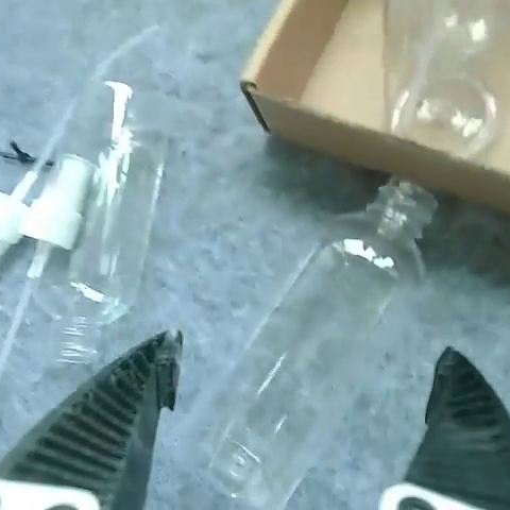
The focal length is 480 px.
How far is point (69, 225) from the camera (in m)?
0.212
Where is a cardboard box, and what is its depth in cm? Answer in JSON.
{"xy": [312, 87], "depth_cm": 19.8}
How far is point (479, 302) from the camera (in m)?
0.160
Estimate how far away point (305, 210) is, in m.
0.189
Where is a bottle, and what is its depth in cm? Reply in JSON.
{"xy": [256, 429], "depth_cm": 17.6}
